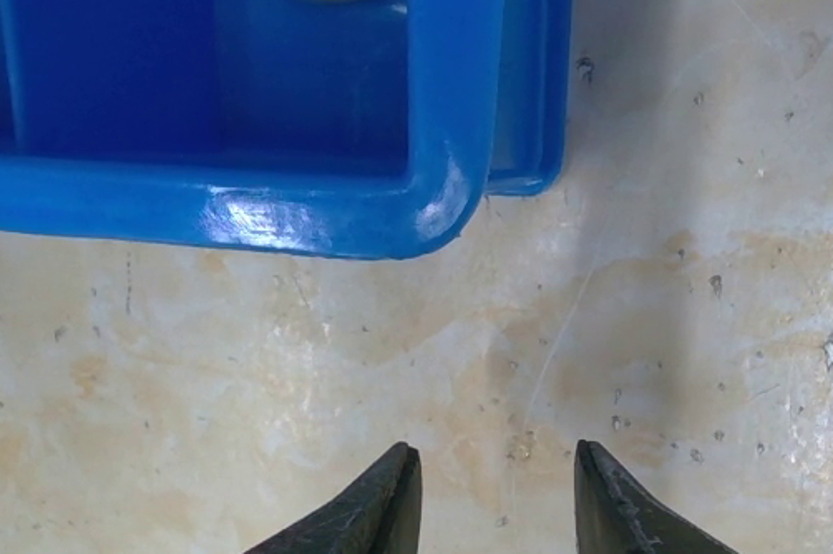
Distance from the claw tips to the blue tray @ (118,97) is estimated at 10.5 cm.
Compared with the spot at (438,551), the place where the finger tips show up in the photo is higher.
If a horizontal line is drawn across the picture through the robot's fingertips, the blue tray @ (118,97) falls above it.
